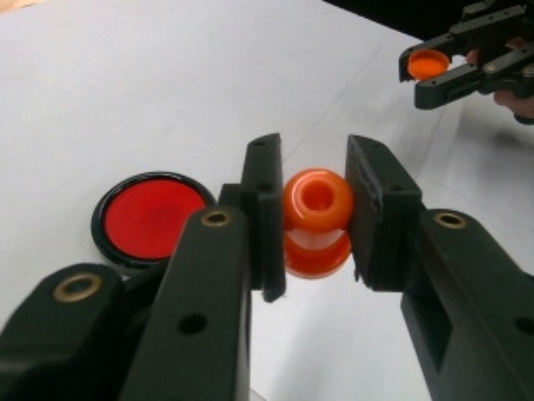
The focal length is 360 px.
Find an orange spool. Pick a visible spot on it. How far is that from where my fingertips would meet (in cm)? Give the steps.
Where the fingertips would meet: at (304, 184), depth ≈ 10.8 cm
Orange spool: at (316, 191), depth ≈ 10.2 cm
Forward = object depth − fingertip depth = 10.2 − 10.8 = -0.6 cm
Right of the fingertips ≈ 0.3 cm
Down from the fingertips ≈ 0.2 cm
Straight-line distance = √(forward² + right² + down²) = √((-0.6)² + 0.3² + 0.2²) = 0.7 cm
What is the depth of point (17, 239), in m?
0.192
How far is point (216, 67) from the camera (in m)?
0.331
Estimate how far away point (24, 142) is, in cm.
23.5
